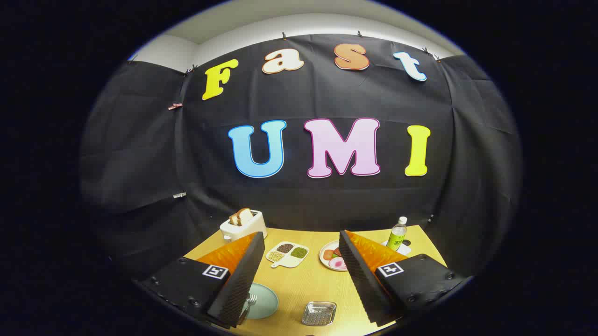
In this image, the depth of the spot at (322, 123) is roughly 0.699 m.
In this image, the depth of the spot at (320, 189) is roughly 0.782 m.
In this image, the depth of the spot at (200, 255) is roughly 0.523 m.
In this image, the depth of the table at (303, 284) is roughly 0.399 m.
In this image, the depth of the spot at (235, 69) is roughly 0.698 m.
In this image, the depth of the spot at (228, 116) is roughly 0.780 m.
